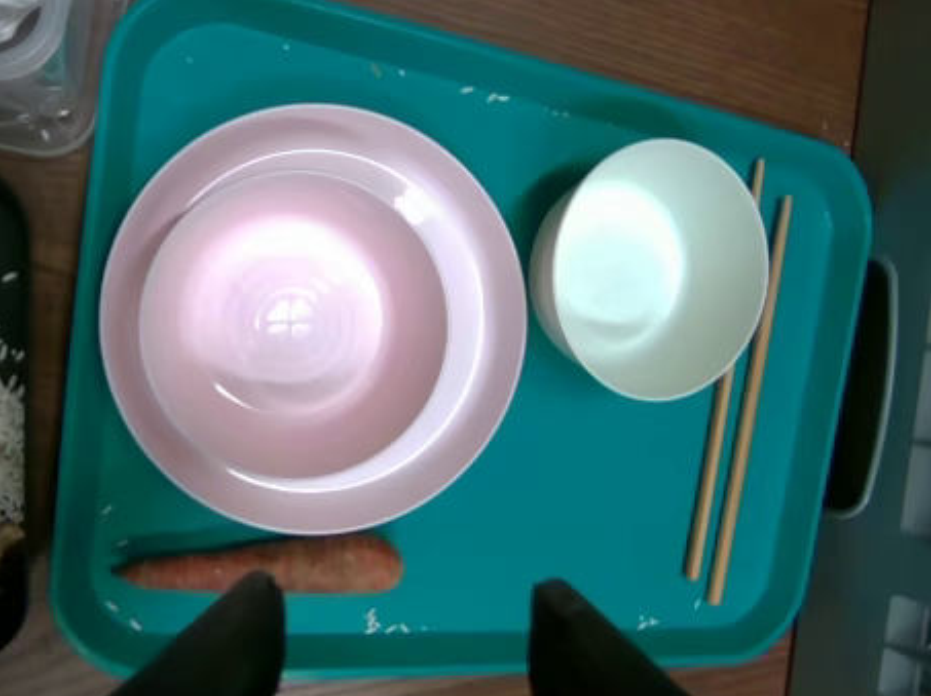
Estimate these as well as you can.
If the image were rotated by two quarter turns, would the white bowl @ (650, 241) sit on the left or right? left
If the left half of the photo were blacked out, could you still see the white bowl @ (650, 241)? yes
